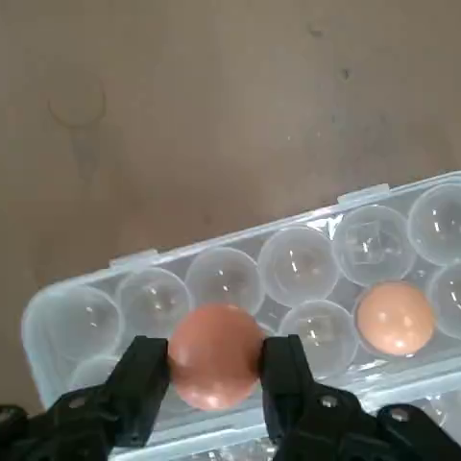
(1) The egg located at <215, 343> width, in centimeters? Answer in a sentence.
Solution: A grasp on the egg located at <215, 343> requires a jaw opening of about 3.1 cm.
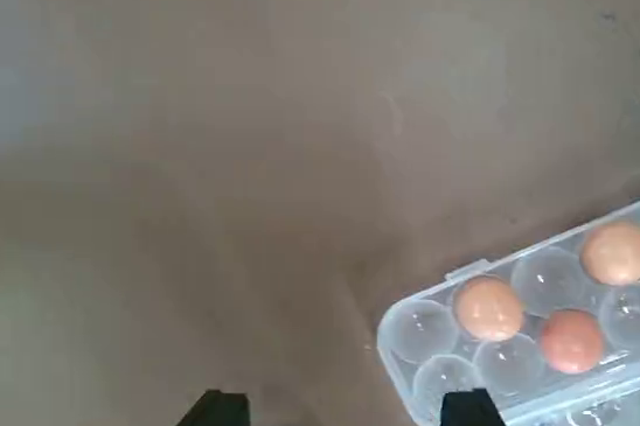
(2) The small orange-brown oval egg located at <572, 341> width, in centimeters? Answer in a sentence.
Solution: A grasp on the small orange-brown oval egg located at <572, 341> requires a jaw opening of about 4.1 cm.
